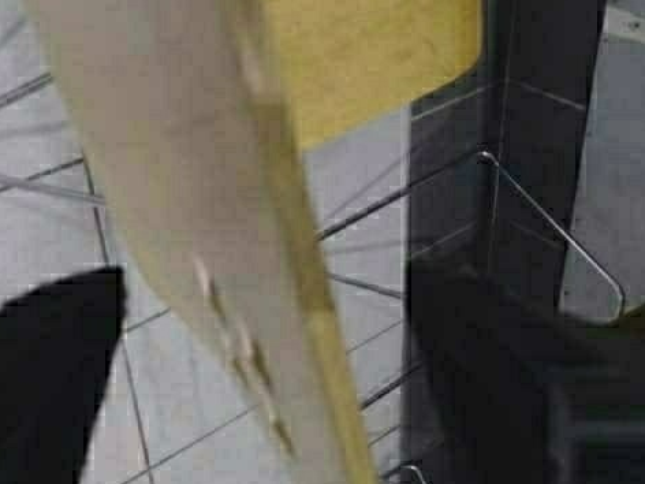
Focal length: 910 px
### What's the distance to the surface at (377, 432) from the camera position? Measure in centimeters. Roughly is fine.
162 cm

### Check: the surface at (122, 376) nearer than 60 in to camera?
yes

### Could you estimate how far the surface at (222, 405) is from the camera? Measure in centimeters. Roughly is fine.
131 cm

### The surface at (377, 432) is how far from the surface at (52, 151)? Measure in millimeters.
883 mm

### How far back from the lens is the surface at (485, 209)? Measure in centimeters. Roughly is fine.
151 cm

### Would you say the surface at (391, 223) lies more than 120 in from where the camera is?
no

